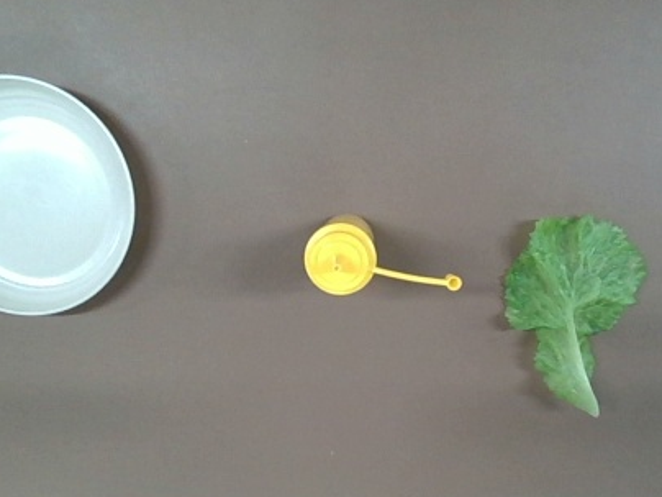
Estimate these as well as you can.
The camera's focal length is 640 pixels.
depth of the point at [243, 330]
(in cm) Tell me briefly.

The depth is 57.6 centimetres.

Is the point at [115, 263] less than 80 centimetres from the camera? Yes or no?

Yes

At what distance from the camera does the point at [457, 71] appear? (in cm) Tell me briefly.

Approximately 53.5 centimetres.

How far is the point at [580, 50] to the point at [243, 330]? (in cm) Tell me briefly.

The distance is about 37.5 centimetres.

